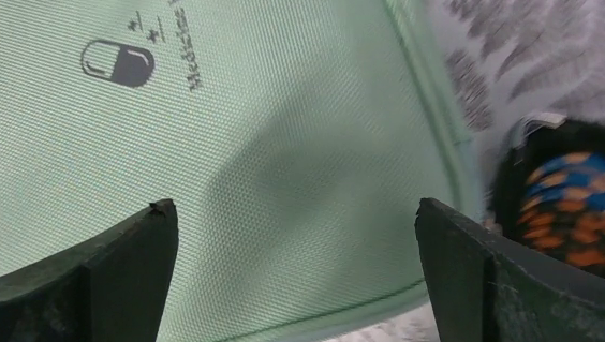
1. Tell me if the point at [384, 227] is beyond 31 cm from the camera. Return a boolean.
False
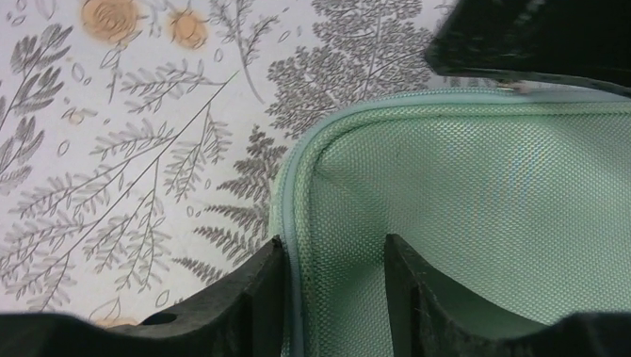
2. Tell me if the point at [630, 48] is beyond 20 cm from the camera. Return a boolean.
False
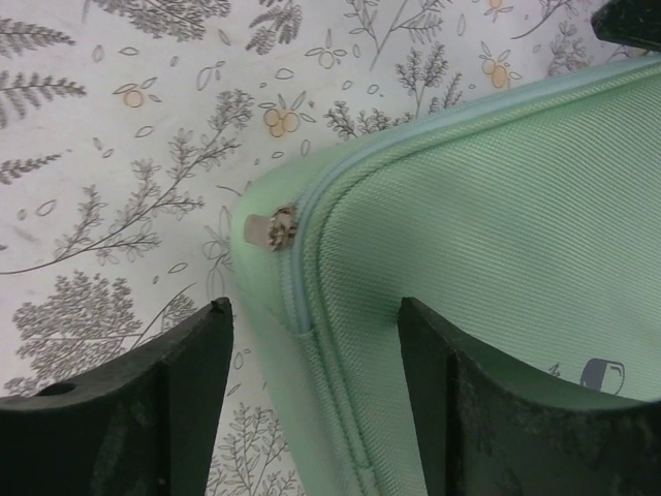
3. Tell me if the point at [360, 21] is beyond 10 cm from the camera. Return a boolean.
True
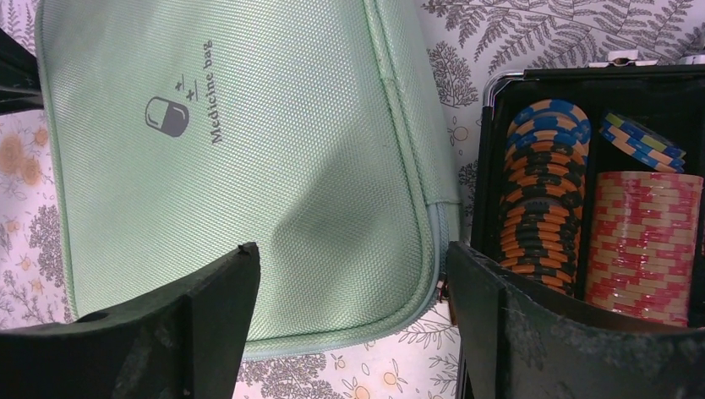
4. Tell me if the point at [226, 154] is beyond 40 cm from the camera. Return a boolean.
False
